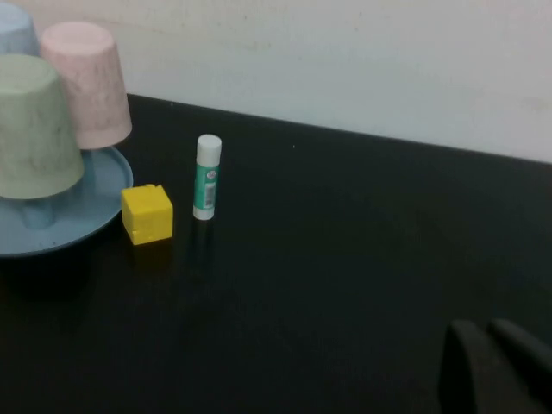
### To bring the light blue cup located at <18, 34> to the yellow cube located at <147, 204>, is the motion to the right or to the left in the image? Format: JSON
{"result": "right"}

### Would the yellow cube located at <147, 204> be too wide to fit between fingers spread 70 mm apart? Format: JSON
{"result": false}

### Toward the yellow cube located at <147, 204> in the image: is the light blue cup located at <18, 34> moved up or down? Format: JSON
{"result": "down"}

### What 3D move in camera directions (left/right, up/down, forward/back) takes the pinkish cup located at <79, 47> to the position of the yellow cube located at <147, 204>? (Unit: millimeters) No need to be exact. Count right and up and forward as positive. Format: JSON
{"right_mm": 30, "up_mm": -97, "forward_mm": 47}

